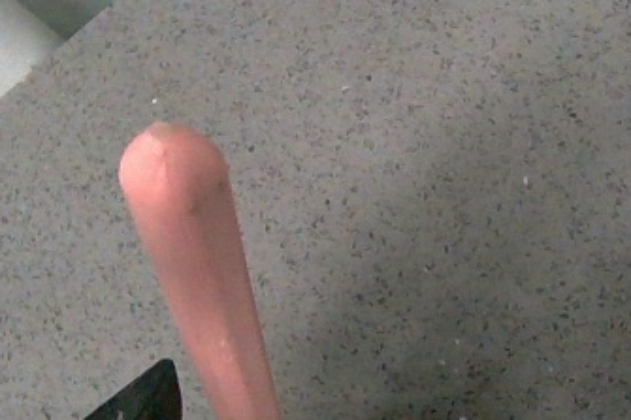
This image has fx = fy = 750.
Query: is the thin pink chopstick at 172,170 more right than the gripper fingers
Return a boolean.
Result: false
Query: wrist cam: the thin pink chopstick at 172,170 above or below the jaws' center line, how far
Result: 4 cm up in the tool frame.
